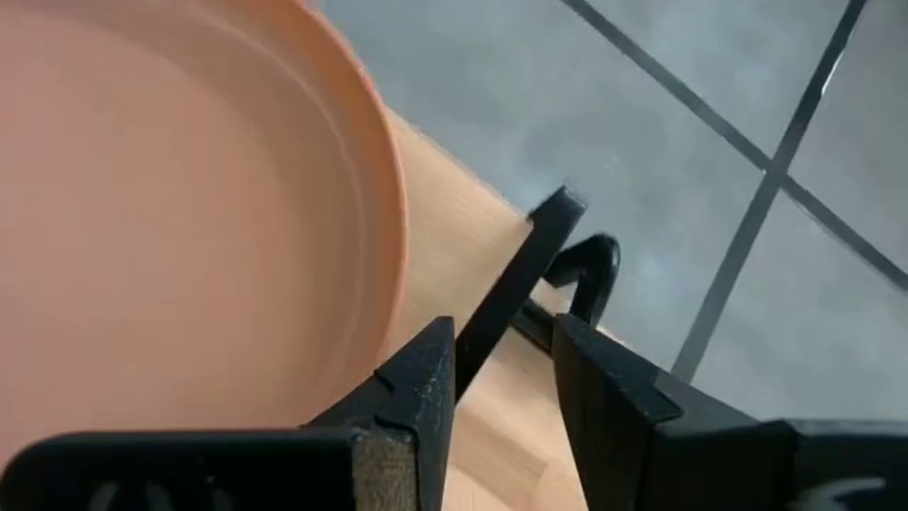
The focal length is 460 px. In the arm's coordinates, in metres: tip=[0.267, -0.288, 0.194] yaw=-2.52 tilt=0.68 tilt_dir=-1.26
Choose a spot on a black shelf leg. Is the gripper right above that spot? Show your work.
Black shelf leg: pixel (518, 277)
Where the gripper would land: (474, 346)
Gap right in the picture ≈ 0.014 m
Gap up in the picture ≈ 0.022 m
Picture right, in the arm's axes = (cos(yaw), sin(yaw)) = (cos(-2.52), sin(-2.52)) = (-0.813, -0.582)
Picture up, in the arm's axes = (-sin(yaw), cos(yaw)) = (0.582, -0.813)
Move = gap right × picture right + gap up × picture up = 0.014 × (-0.813, -0.582) + 0.022 × (0.582, -0.813) = (0.001, -0.026) m
Target = tip + move = (0.267, -0.288) + (0.001, -0.026) = (0.268, -0.314) m
Distance to move = √(0.001² + (-0.026)²) = 0.026 m
Lined up (within 0.02 m)? 0.026 ≥ 0.02, so no
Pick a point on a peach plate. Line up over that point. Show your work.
Peach plate: pixel (170, 227)
Where the gripper would land: (474, 346)
Gap right in the picture ≈ -0.095 m
Gap up in the picture ≈ 0.036 m
Picture right, in the arm's axes = (cos(yaw), sin(yaw)) = (cos(-2.52), sin(-2.52)) = (-0.813, -0.582)
Picture up, in the arm's axes = (-sin(yaw), cos(yaw)) = (0.582, -0.813)
Move = gap right × picture right + gap up × picture up = -0.095 × (-0.813, -0.582) + 0.036 × (0.582, -0.813) = (0.098, 0.026) m
Target = tip + move = (0.267, -0.288) + (0.098, 0.026) = (0.365, -0.262) m
Distance to move = √(0.098² + 0.026²) = 0.101 m
Lined up to begin with (within 0.02 m)? 0.101 ≥ 0.02, so no
